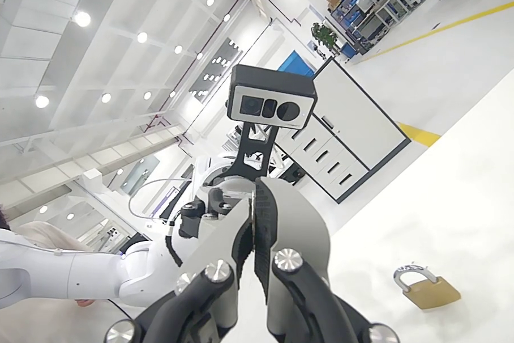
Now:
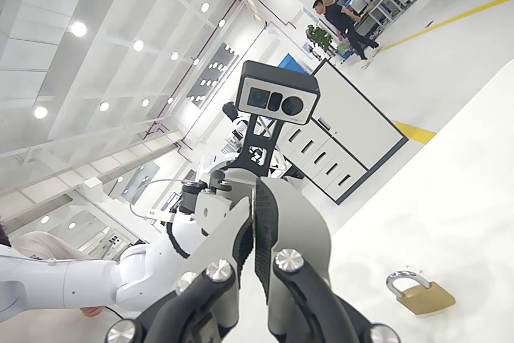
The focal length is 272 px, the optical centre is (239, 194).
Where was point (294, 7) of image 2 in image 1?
[300, 4]
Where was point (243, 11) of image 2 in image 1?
[249, 6]
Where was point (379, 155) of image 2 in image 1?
[381, 155]
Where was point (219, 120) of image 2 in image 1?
[221, 115]
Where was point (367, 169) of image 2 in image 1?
[368, 169]
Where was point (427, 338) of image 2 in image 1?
[433, 331]
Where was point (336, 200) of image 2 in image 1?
[337, 199]
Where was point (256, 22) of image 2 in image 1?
[262, 18]
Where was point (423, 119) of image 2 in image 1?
[426, 121]
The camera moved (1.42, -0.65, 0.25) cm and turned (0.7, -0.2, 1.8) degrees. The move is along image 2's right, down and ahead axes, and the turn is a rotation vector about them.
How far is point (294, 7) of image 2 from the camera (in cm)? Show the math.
Match in image 1: (300, 4)
Lens distortion: small
Corrected for the turn = (300, 4) rotated by (-0.7, 0.2, -1.8) degrees = (295, 7)
Parallax in x = 295 - 294 = 1 px, too small to triangulate
Estimated depth: about 527.5 cm
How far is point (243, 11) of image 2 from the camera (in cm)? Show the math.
Match in image 1: (249, 6)
Lens distortion: small
Corrected for the turn = (249, 6) rotated by (-0.7, 0.2, -1.8) degrees = (244, 11)
Parallax in x = 244 - 243 = 1 px, too small to triangulate
Estimated depth: about 548.1 cm
